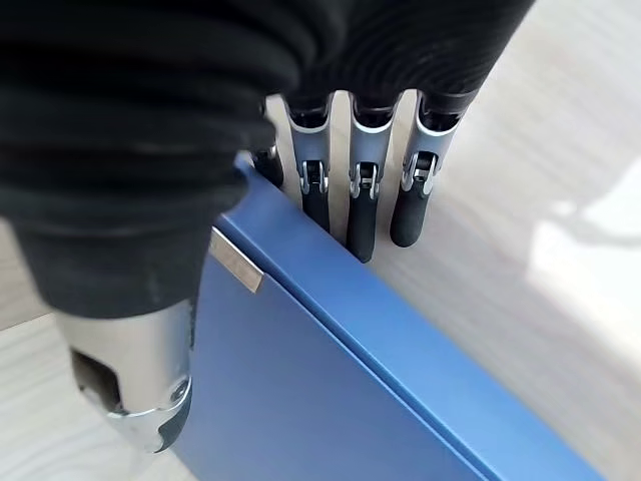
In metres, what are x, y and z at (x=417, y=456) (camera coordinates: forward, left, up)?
(0.112, -0.039, -0.070)

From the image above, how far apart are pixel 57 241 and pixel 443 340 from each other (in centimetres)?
13.2

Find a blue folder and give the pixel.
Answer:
[331, 402]

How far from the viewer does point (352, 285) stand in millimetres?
116

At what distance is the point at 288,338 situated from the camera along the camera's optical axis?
12.1 centimetres

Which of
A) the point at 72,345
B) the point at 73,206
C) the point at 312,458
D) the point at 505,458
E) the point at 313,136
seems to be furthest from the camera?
the point at 312,458

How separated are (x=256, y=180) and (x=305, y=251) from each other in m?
0.04

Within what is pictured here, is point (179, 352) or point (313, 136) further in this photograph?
point (313, 136)

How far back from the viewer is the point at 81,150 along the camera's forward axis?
0.129ft

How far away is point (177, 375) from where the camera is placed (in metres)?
0.08

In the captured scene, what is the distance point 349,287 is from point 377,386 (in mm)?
35

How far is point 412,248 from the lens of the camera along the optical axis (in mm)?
141

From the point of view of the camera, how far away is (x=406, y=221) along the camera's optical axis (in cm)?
13.7

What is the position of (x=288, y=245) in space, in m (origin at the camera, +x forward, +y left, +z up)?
(0.116, 0.006, 0.004)

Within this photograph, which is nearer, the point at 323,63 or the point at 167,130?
the point at 167,130

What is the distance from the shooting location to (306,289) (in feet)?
0.35

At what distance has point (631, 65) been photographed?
0.365 feet
